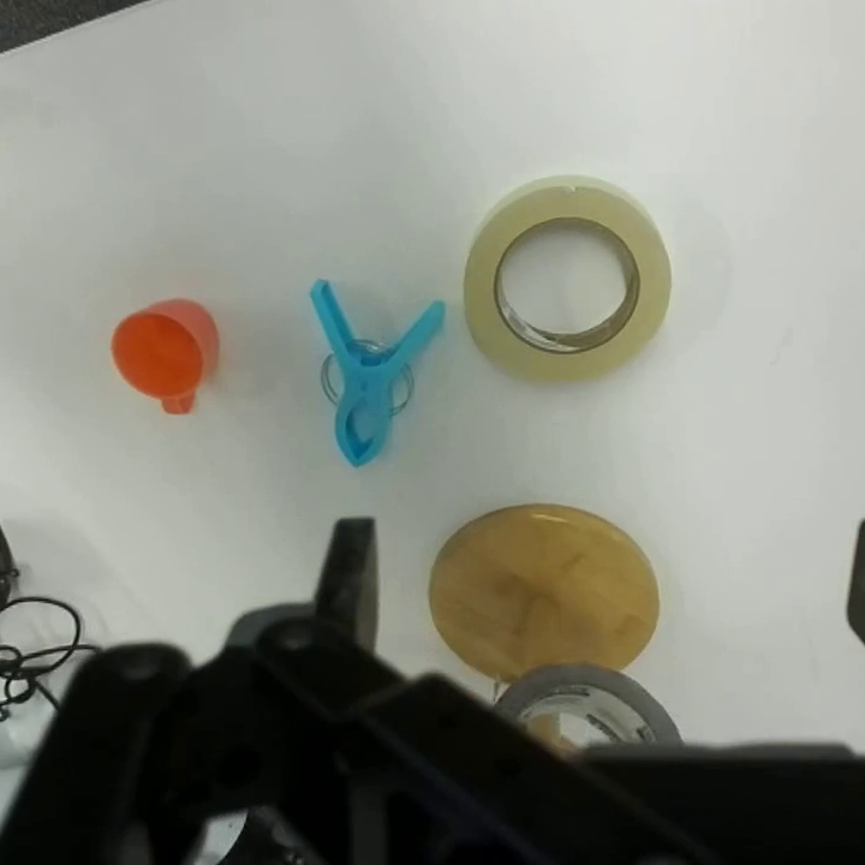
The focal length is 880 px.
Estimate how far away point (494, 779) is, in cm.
8.4
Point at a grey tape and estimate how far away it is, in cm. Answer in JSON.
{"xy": [588, 692], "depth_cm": 44.0}
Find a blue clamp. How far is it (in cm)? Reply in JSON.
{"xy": [374, 364], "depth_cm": 53.8}
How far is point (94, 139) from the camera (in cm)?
50.6
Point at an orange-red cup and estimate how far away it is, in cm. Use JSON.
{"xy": [166, 334], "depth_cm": 52.6}
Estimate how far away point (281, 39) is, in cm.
46.7
